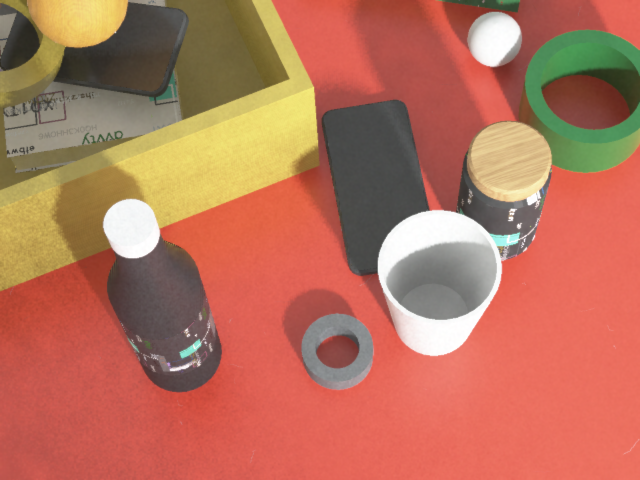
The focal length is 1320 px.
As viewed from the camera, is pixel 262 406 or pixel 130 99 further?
pixel 130 99

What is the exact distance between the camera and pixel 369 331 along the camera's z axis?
973 mm

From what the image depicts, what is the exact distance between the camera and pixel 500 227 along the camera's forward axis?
0.932 meters

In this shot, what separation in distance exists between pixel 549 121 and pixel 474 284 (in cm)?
14.1

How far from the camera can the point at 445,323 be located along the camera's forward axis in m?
0.868

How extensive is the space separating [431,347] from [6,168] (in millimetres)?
365

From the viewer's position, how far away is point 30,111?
102.3cm

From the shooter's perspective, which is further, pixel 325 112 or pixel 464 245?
pixel 325 112

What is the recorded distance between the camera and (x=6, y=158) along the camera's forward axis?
40.88 inches

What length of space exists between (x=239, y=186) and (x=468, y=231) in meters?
0.195

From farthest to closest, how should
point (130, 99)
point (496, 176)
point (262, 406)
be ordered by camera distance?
point (130, 99) → point (262, 406) → point (496, 176)

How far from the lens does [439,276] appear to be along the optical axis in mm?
972

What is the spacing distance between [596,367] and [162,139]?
0.352 m

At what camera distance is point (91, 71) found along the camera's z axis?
1004 mm

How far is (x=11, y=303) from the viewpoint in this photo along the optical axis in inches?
39.04

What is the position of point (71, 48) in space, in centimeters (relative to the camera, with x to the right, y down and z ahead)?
(-19.2, -14.8, 101.6)

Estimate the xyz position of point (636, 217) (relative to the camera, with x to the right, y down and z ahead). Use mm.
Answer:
(241, -17, 1003)
